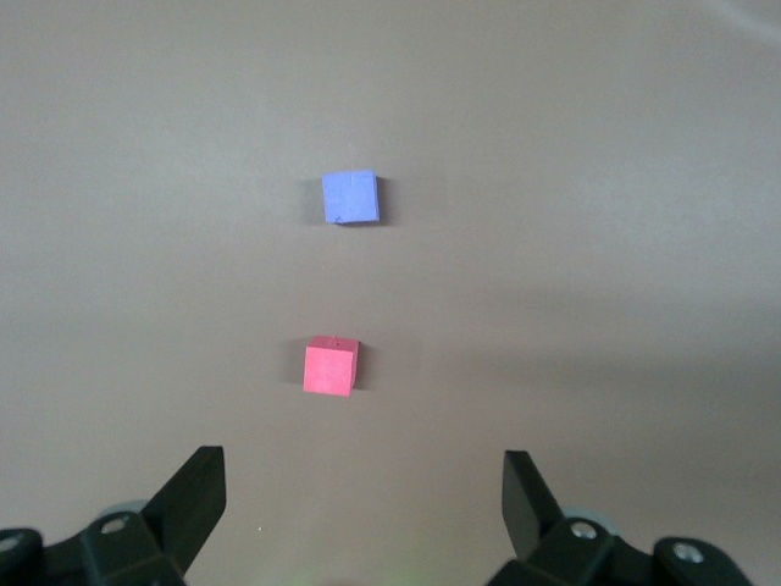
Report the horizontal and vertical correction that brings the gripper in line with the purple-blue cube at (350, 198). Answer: Left 4.3cm, up 14.6cm
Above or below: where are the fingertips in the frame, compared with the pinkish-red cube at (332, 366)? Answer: Below
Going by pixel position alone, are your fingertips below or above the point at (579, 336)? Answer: Below
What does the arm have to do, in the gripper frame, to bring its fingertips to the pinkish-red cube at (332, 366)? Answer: Left 6.8cm, down 6.2cm, forward 42.9cm
